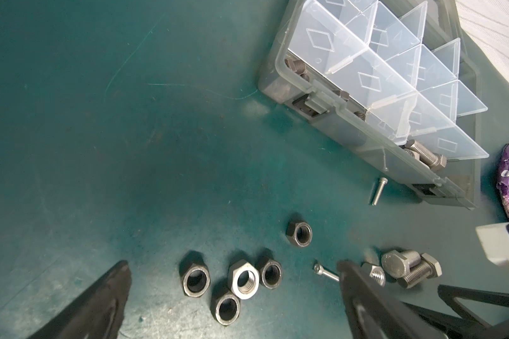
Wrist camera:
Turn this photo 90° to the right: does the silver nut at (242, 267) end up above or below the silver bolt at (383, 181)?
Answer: Above.
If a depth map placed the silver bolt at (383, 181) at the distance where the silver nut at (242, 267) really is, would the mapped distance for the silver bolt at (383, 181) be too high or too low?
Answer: Too low.
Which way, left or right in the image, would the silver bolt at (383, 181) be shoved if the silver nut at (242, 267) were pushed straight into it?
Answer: Right.
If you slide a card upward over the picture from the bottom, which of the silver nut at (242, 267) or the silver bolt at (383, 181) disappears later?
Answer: The silver bolt.
